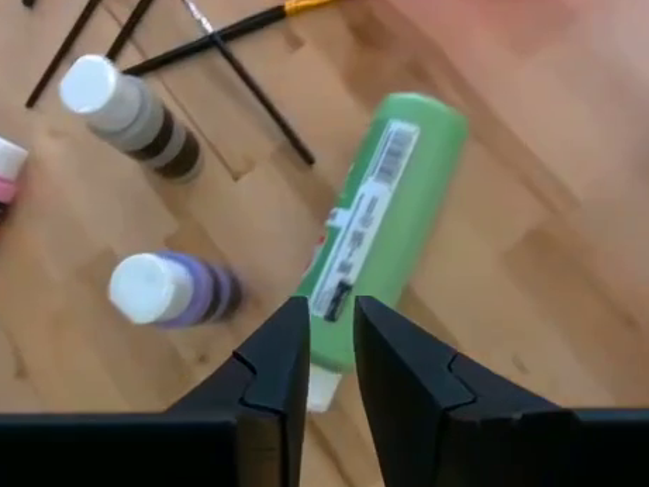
How far away from the viewer does the point at (148, 187) sit in meters? Roughly is fine. Return JSON.
=> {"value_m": 0.28}
Where along the depth axis is the point at (565, 289), counting from the camera in meters? Roughly is fine. Return JSON.
=> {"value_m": 0.25}
Measure the straight-line distance from the point at (565, 289) to the point at (318, 93). Answer in meters. Roughly is fine. Return JSON.
=> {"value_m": 0.18}
